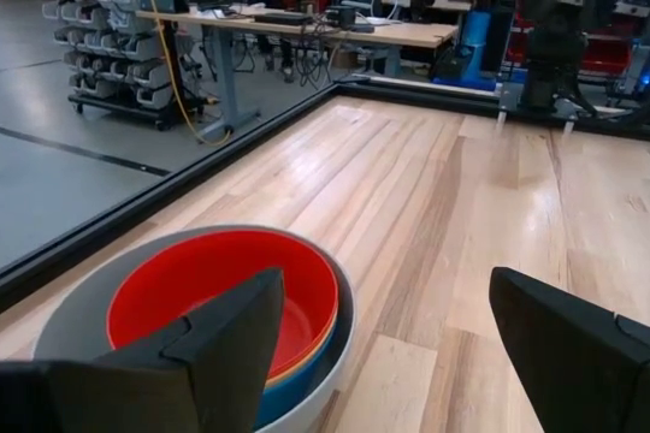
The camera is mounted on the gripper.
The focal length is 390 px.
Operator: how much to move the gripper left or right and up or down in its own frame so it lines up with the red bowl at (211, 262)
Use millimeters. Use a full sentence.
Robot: To line the gripper up with the red bowl at (211, 262) in its own frame, it should move 106 mm left and 59 mm down.
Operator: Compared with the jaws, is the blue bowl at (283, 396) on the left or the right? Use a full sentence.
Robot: Relative to the gripper, the blue bowl at (283, 396) is on the left.
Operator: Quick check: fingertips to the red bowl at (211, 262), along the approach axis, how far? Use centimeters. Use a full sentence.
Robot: For the fingertips to be even with the red bowl at (211, 262), the arm must advance 13.5 cm.
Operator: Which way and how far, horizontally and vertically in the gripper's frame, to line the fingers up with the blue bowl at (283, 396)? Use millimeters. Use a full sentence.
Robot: The sideways and vertical offset from the gripper's axis to the blue bowl at (283, 396) is 43 mm left and 80 mm down.
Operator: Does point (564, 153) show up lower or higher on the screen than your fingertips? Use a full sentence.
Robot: In the photo, point (564, 153) appears higher than the fingertips.
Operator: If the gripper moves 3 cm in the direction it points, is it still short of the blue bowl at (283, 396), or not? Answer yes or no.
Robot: yes
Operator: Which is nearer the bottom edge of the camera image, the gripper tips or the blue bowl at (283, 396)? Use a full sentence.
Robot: The blue bowl at (283, 396) is nearer the bottom of the camera image than the gripper tips.
